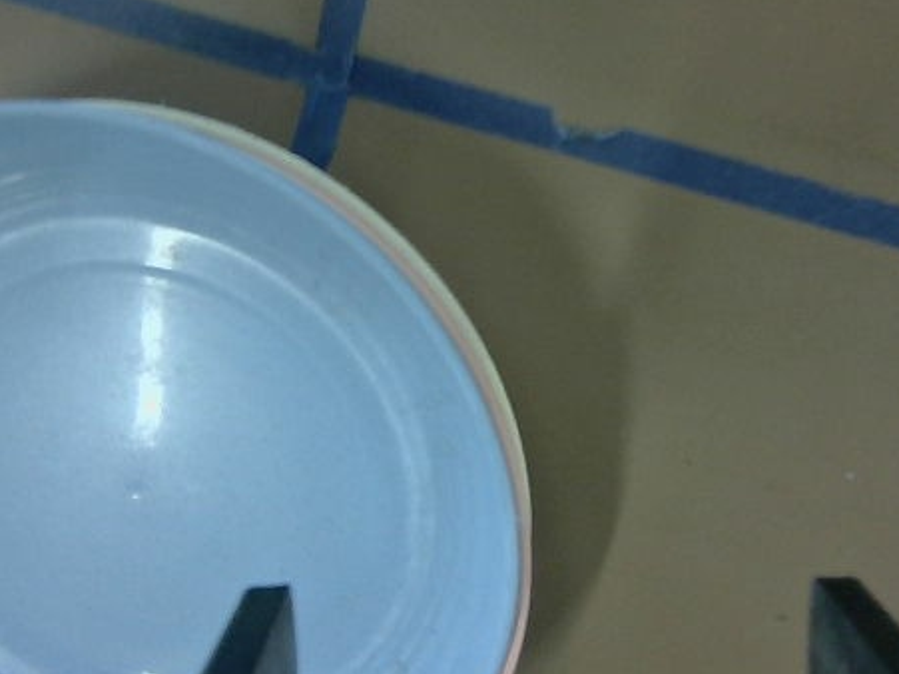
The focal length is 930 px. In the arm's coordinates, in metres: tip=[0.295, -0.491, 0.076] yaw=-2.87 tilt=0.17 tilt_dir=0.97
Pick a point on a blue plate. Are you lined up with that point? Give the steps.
Blue plate: pixel (152, 375)
Spot straight below the gripper: (567, 425)
Gap right in the image ≈ -0.110 m
Gap up in the image ≈ 0.013 m
Image right, in the arm's axes = (cos(yaw), sin(yaw)) = (cos(-2.87), sin(-2.87)) = (-0.963, -0.268)
Image up, in the arm's axes = (-sin(yaw), cos(yaw)) = (0.268, -0.963)
Move = gap right × image right + gap up × image up = -0.110 × (-0.963, -0.268) + 0.013 × (0.268, -0.963) = (0.109, 0.017) m
Target = tip + move = (0.295, -0.491) + (0.109, 0.017) = (0.404, -0.474) m
Distance to move = √(0.109² + 0.017²) = 0.110 m
Lined up (within 0.02 m)? 0.110 ≥ 0.02, so no
